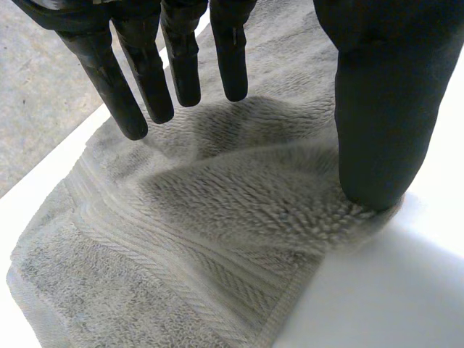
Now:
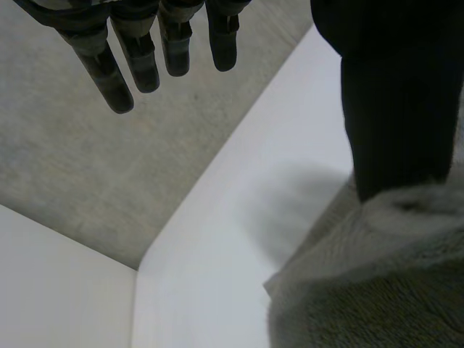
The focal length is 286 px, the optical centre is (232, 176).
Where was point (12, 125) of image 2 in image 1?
out of view
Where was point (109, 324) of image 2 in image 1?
out of view
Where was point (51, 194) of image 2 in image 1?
out of view
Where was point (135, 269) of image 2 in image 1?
out of view
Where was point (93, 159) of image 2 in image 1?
out of view
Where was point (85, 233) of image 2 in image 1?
out of view
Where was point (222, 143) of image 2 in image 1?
[50, 148]
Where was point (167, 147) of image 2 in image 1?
out of view
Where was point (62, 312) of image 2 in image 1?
out of view
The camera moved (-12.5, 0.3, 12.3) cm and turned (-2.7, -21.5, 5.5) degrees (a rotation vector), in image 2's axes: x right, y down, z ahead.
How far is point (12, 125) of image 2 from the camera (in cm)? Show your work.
Same point in image 1: out of view, so can't triangulate
Depth ≈ 47.3 cm
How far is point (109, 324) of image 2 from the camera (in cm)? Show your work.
Same point in image 1: out of view, so can't triangulate
Depth ≈ 41.0 cm
